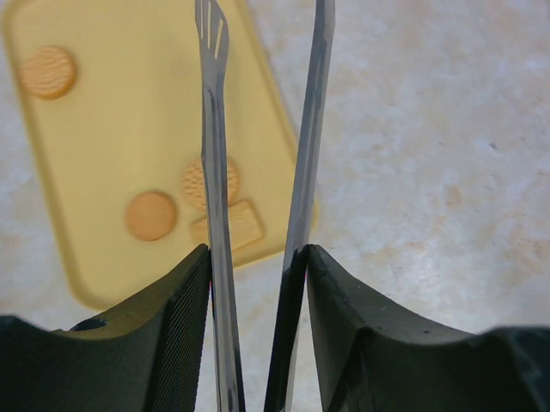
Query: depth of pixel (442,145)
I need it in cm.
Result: 32.7 centimeters
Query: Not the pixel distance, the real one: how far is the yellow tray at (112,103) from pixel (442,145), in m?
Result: 0.296 meters
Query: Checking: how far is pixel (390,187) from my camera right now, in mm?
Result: 324 millimeters
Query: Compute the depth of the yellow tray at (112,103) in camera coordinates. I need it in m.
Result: 0.330 meters
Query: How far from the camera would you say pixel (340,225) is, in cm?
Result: 32.0 centimeters
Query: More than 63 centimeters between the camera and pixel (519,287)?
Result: nope
